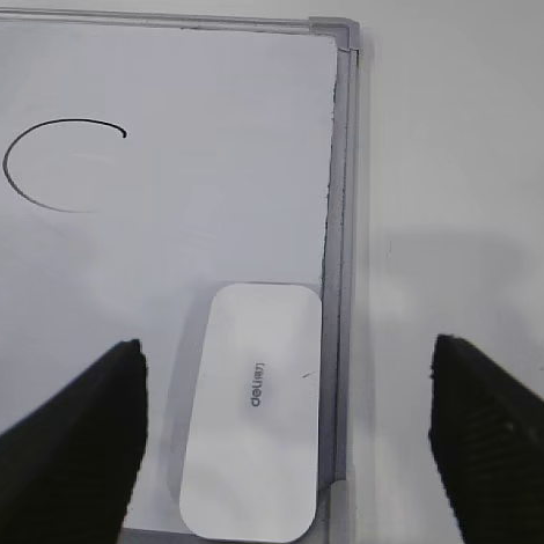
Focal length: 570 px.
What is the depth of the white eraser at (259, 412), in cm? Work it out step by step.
True span ~ 6.1 cm
Edge pixels: (192, 409), (318, 416)
Apparent span = sqrt((318 - 192)**2 + (416 - 409)**2) = 126 px
Depth = focal length * true span / apparent span = 570 * 6.1 / 126 = 27.6 cm
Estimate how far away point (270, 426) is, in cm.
26.8
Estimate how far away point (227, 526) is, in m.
0.246
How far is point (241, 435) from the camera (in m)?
0.266
